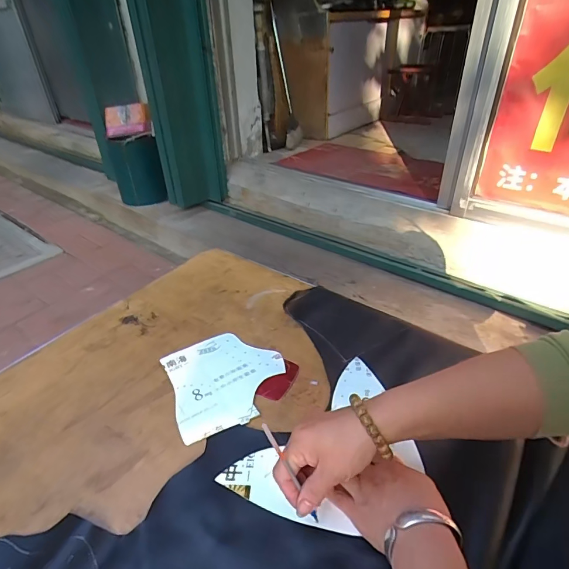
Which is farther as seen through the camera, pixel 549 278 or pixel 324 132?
pixel 324 132

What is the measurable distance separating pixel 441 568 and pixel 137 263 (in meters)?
1.79

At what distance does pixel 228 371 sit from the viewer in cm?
52.5

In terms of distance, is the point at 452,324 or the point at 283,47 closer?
the point at 452,324

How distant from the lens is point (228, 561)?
1.138 feet

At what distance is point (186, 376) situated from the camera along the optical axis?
525 millimetres

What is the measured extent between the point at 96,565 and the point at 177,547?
0.07 m

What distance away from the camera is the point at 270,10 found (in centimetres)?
184.5

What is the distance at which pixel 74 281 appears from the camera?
1.72m

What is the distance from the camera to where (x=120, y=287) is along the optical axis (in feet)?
5.49

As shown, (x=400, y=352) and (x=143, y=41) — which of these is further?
(x=143, y=41)

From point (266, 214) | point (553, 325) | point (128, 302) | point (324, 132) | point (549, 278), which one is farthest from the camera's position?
point (324, 132)

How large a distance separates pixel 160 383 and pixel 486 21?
768 millimetres

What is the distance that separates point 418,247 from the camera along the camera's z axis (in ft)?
4.22

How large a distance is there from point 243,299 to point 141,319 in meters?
0.17

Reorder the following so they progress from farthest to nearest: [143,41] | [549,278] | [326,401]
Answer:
[143,41] > [549,278] > [326,401]

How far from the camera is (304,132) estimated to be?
89.00 inches

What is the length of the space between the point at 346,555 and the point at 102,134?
2.07 meters

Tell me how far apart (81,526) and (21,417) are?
190 millimetres

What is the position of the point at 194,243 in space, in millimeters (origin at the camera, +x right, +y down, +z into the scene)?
(-413, -189, 1739)

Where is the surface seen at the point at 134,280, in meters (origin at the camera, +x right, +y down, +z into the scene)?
(-0.668, -0.020, 1.694)

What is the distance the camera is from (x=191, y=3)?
1.40 metres

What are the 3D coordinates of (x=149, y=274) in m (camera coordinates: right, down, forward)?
(-0.606, -0.046, 1.708)
